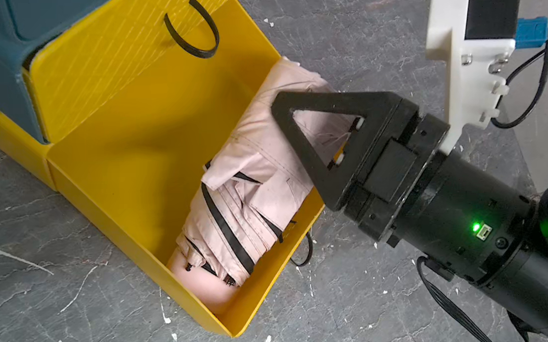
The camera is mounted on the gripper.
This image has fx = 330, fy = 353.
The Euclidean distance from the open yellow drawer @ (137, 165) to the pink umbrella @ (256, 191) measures 4.4 in.
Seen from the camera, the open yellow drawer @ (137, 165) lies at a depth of 10.6 in.
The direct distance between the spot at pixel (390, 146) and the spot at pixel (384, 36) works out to 14.7 in.
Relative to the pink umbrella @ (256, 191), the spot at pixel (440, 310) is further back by 6.1 in.
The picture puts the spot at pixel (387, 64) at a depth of 18.6 in.
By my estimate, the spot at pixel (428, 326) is 13.9 in from the camera.
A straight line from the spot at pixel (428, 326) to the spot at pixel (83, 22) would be 15.6 in long.
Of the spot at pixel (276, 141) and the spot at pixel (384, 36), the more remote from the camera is the spot at pixel (384, 36).
